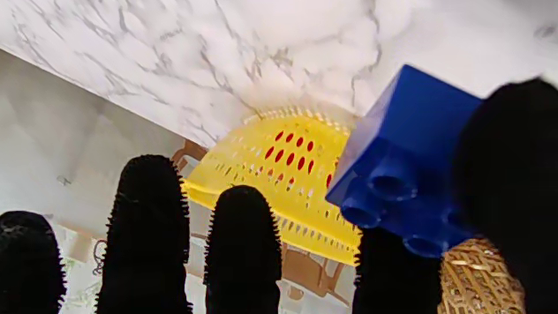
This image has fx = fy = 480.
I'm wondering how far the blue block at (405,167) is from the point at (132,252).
5.7 centimeters.
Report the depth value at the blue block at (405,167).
8.7 centimeters.
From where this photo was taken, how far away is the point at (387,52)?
21.0 centimeters.
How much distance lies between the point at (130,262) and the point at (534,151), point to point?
7.4 centimeters.
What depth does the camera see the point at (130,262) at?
9.6 centimeters.
